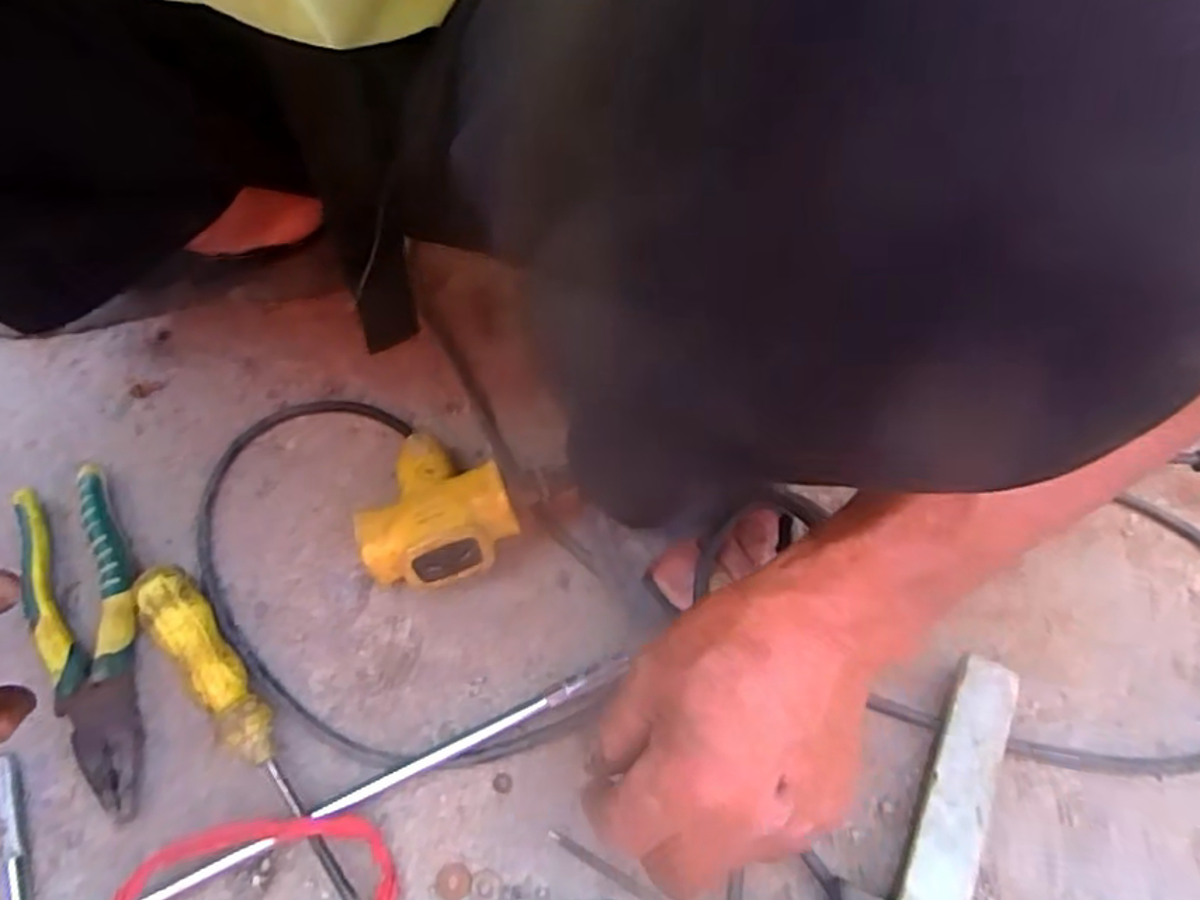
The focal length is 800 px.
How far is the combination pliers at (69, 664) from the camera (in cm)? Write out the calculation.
Edge pixels: (82, 467), (116, 821)
Real span parallel to the image plane ≈ 18.3 cm
Span in the image = √((116 − 82)² + (821 − 467)²) = 356 px
Depth = focal length × real span / span in the image = 800 × 18.3 / 356 = 41.1 cm
